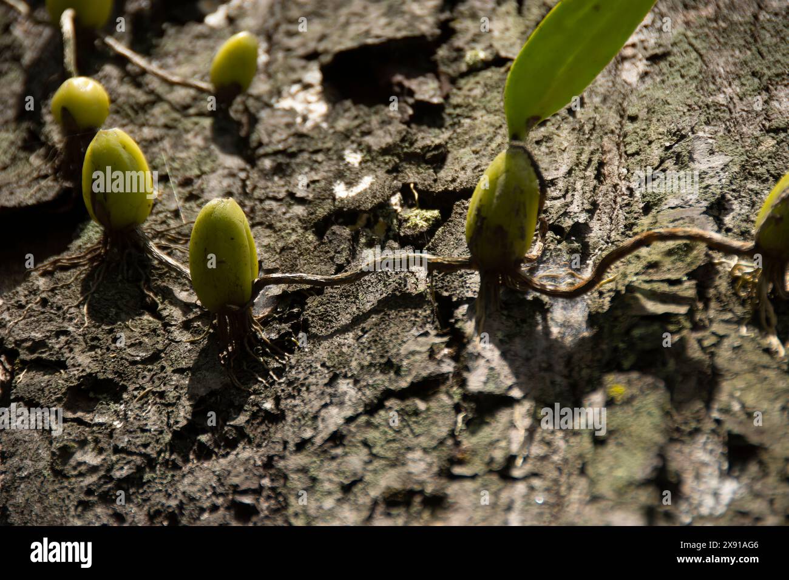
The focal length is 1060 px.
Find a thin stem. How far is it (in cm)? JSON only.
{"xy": [627, 251], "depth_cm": 15.9}
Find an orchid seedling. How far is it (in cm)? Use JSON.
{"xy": [118, 212], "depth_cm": 18.1}
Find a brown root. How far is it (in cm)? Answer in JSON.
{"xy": [245, 341], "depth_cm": 17.0}
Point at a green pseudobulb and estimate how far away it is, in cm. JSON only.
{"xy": [505, 212], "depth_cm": 15.7}
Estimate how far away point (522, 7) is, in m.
0.223
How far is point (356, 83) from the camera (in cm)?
21.7
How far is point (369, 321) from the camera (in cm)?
16.9
